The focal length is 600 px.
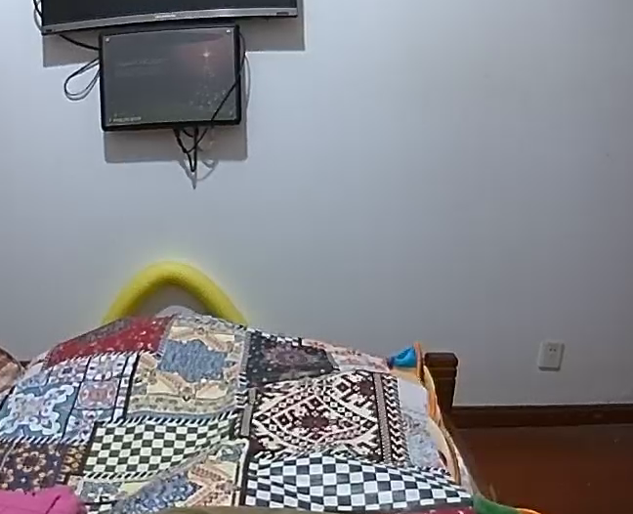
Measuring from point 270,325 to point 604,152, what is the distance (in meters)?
1.222

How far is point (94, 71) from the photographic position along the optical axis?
1607 mm

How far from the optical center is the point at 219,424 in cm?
77.8

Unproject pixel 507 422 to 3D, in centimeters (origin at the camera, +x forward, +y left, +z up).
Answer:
(192.4, -66.1, -53.0)

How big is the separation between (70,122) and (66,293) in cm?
51.9

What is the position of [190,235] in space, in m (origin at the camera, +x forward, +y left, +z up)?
(1.725, 0.360, 0.067)

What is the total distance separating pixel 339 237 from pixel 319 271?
0.375 ft

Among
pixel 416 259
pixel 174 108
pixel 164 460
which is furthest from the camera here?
pixel 416 259

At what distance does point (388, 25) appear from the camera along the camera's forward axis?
1666 mm

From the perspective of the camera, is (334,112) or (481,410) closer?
(334,112)

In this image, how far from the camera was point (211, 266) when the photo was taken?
68.86 inches

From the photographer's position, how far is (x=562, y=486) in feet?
5.141

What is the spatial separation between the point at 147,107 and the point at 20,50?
1.496ft

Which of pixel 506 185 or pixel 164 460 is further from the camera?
pixel 506 185

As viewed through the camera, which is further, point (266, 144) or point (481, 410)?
point (481, 410)

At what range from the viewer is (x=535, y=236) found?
1828 mm

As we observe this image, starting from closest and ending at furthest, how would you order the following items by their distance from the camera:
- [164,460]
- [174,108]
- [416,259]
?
[164,460] → [174,108] → [416,259]

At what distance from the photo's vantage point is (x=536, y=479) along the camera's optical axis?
5.269ft

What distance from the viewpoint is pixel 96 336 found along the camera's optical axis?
101.0 cm

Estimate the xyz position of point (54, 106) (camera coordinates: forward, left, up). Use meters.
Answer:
(1.611, 0.737, 0.468)

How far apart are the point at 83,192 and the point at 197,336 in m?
0.868

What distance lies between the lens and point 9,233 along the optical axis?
1.656m

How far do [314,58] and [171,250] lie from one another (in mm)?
696
